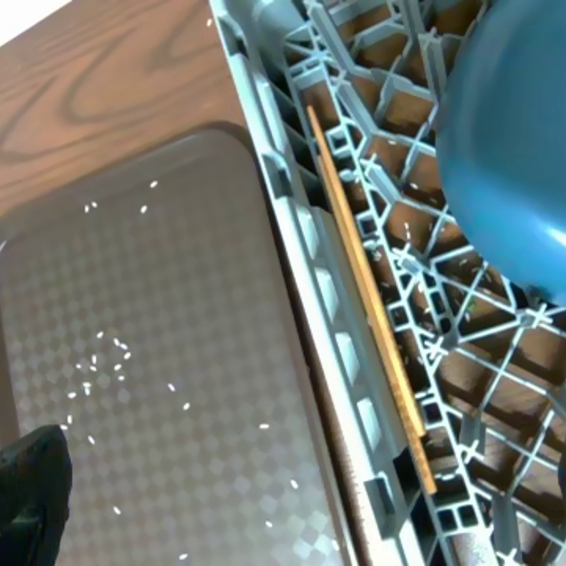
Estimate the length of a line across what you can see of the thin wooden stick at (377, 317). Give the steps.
True size ≈ 27.8 cm
Edges: (309, 107), (434, 491)
Size in pixels = √((434 - 309)² + (491 - 107)²) = 404 px
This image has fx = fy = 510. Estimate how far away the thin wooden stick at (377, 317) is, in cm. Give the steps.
Depth = focal length · true size / size in pixels = 510 · 27.8 / 404 = 35.1 cm
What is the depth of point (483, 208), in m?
0.26
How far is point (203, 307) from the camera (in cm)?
40.6
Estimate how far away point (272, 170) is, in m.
0.30
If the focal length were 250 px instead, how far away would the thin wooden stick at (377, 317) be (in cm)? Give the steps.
Depth = focal length · true size / size in pixels = 250 · 27.8 / 404 = 17.2 cm
